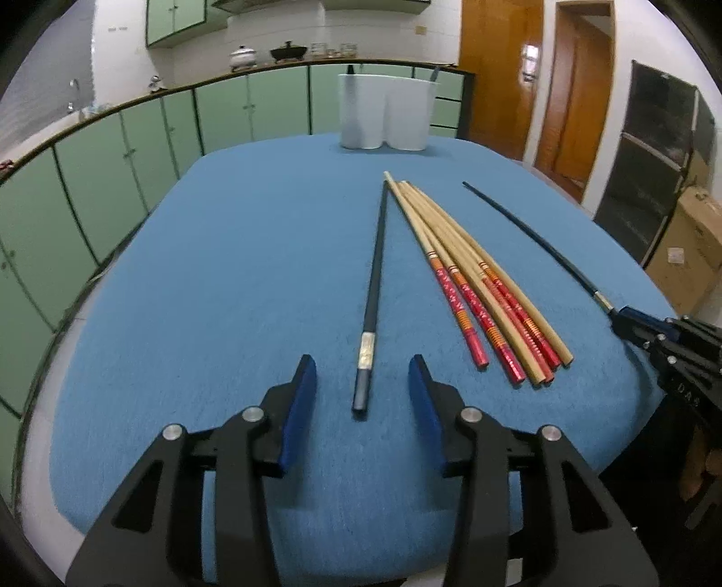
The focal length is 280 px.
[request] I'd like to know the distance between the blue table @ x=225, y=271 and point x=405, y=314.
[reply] 12.5 cm.
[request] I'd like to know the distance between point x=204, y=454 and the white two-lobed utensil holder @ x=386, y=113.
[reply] 44.4 cm.
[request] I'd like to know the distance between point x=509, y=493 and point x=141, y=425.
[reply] 15.5 cm.
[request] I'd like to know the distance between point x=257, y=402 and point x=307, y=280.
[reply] 8.4 cm.
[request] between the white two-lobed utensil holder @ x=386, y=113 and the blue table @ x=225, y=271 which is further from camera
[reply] The white two-lobed utensil holder.
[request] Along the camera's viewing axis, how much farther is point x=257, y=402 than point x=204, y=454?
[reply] 5.4 cm.
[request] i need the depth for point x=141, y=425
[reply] 9.6 cm.
